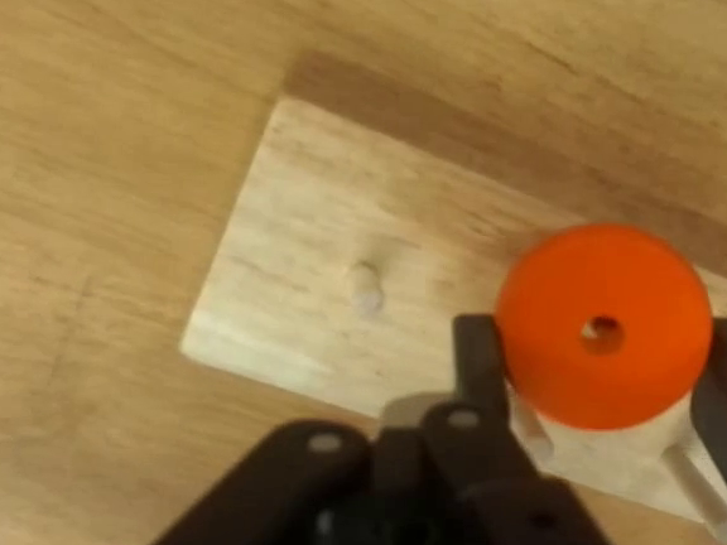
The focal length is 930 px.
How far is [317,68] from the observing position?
0.574ft

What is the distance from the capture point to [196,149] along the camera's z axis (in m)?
0.178

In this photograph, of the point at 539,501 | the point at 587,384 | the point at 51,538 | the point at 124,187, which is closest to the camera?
the point at 539,501

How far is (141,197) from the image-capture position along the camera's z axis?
0.180m

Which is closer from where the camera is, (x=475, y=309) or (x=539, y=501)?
(x=539, y=501)

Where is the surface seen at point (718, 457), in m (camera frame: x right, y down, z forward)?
(0.060, 0.031, 0.153)

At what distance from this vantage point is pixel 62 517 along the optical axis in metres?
0.200

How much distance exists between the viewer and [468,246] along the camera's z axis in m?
0.184

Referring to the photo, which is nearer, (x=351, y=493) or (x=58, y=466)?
(x=351, y=493)

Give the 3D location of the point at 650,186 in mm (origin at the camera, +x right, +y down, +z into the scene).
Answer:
(60, -18, 190)

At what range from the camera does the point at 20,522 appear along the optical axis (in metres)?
0.199

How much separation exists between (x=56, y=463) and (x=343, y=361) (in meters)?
0.063

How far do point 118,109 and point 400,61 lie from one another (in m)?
0.053

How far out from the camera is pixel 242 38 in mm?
172

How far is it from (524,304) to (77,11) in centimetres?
9.4

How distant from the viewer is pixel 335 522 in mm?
112

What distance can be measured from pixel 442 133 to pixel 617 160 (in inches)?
1.47

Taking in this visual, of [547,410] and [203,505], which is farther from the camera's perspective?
[547,410]

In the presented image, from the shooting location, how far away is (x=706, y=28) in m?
0.180

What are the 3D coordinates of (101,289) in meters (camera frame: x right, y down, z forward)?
(-0.051, 0.003, 0.185)

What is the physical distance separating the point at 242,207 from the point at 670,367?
0.082 m

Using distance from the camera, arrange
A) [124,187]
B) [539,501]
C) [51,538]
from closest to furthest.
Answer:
[539,501] < [124,187] < [51,538]
